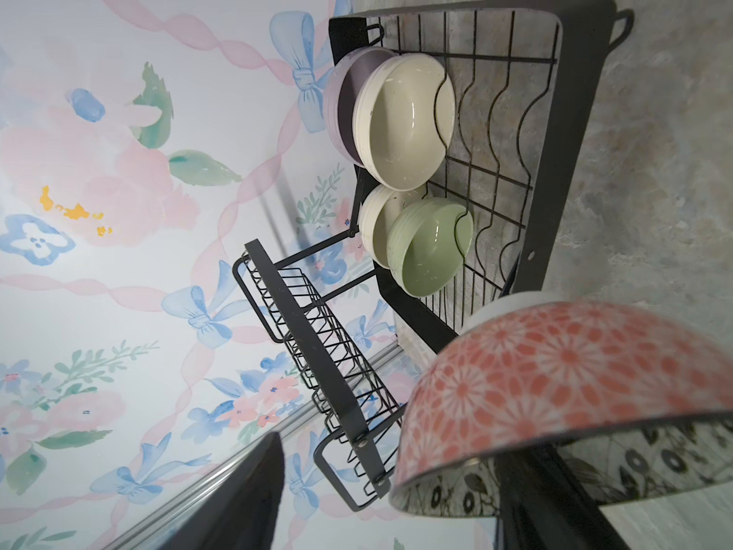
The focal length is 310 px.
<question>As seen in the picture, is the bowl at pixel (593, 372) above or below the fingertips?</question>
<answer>above</answer>
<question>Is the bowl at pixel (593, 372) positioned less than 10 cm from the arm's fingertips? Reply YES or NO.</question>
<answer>YES</answer>
